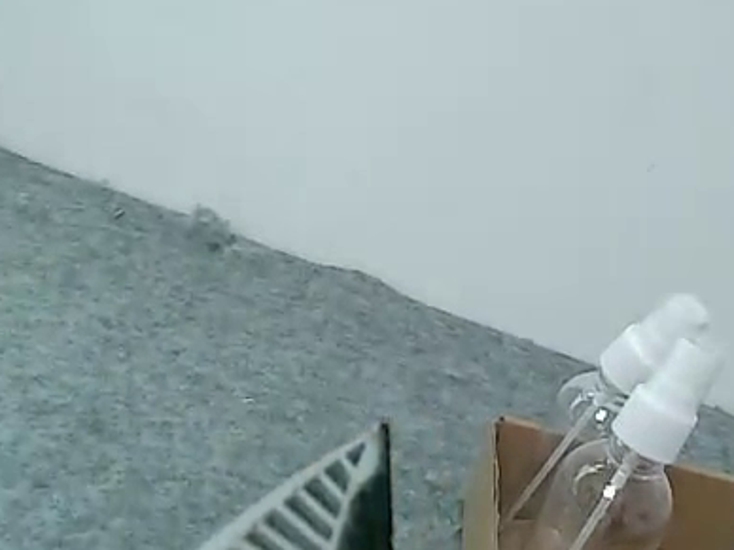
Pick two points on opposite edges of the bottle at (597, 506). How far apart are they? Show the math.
Real span ~ 4.0 cm
Edges: (553, 485), (660, 537)
Span in pixels = sqrt((660 - 553)**2 + (537 - 485)**2) = 119 px
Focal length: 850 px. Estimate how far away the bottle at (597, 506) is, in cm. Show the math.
Depth = focal length * real span / span in pixels = 850 * 4.0 / 119 = 28.6 cm
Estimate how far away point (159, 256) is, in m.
0.480
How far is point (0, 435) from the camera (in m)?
0.340
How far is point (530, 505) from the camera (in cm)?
36.8
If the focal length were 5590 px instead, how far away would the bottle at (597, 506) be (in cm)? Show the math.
Depth = focal length * real span / span in pixels = 5590 * 4.0 / 119 = 187.9 cm
